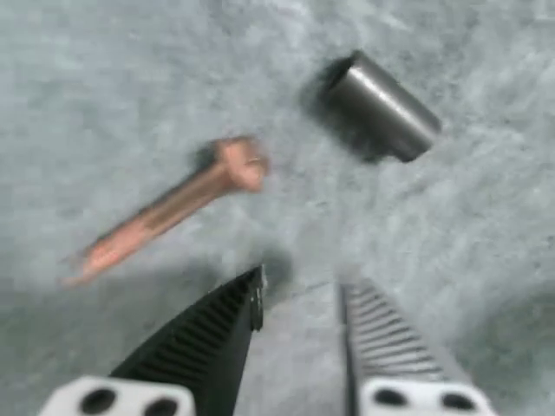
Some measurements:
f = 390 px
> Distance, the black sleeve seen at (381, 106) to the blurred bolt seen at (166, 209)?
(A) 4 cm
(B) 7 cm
(B) 7 cm
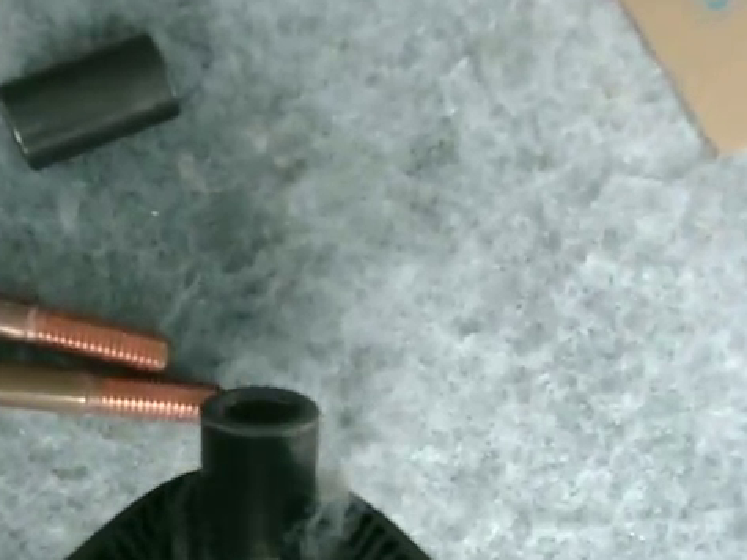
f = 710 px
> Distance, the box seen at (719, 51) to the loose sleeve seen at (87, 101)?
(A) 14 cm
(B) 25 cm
(A) 14 cm
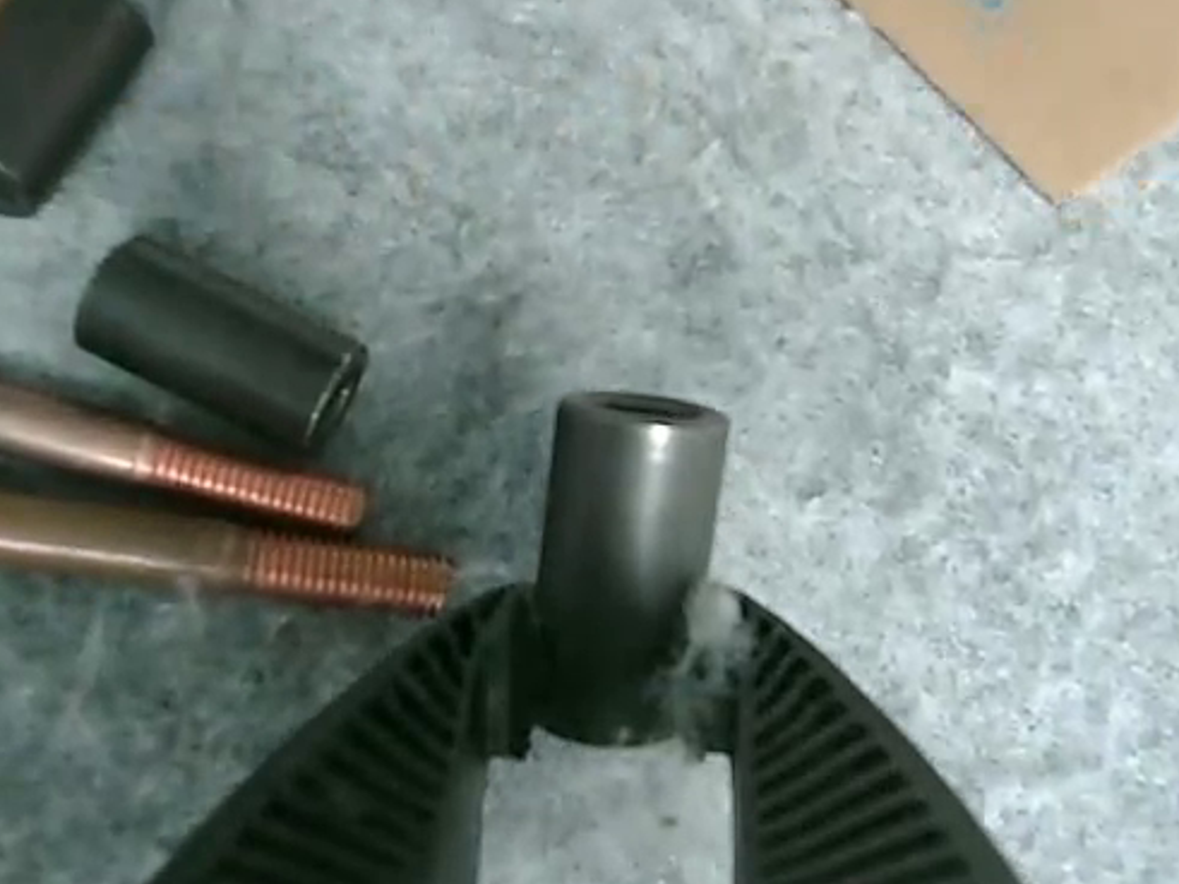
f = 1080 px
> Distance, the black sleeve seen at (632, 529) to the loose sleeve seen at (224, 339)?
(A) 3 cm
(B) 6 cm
(B) 6 cm
